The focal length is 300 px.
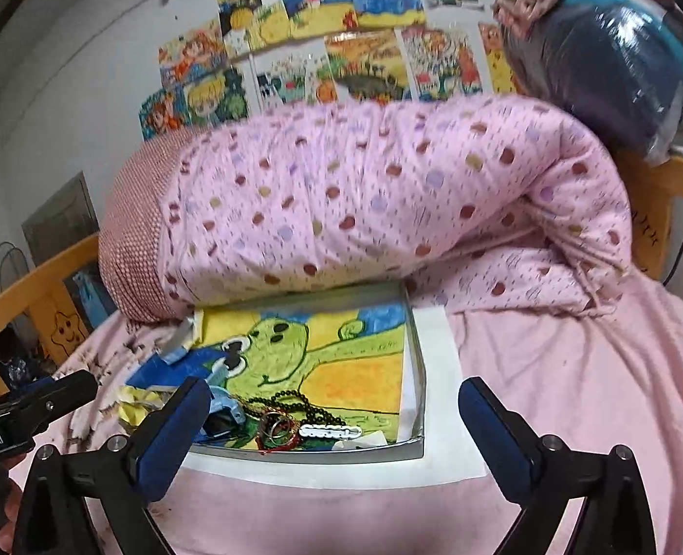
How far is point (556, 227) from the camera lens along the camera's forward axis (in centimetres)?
29.2

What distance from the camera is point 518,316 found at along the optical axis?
0.319 metres

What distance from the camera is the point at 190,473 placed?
0.219 meters

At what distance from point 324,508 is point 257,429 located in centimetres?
10.2

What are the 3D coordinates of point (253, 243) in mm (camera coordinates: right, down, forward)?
(-110, -43, 367)

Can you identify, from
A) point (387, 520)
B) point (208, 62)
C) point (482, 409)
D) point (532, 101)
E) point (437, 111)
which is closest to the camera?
point (482, 409)

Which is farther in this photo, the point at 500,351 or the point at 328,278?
the point at 328,278

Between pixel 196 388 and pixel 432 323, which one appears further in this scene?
pixel 432 323

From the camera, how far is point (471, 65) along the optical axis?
0.808 meters

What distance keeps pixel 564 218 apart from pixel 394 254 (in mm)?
213

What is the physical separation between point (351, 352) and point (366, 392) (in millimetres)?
68

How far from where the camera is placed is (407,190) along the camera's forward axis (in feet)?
0.991

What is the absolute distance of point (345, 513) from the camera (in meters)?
0.174

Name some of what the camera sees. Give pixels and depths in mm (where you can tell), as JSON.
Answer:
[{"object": "rolled dotted pink quilt", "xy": [388, 198], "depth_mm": 312}, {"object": "frog drawing", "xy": [291, 349], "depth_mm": 370}, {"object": "shallow tray", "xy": [414, 346]}, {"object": "white barrette", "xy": [331, 431], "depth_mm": 239}, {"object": "pink-sheeted bed", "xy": [559, 393], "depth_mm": 206}, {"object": "black bead necklace", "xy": [303, 401]}]

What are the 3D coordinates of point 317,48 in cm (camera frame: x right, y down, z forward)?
(-7.8, -80.2, 81.7)

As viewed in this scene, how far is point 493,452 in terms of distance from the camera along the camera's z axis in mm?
75

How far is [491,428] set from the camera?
0.079 meters

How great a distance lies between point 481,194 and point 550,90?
373 millimetres
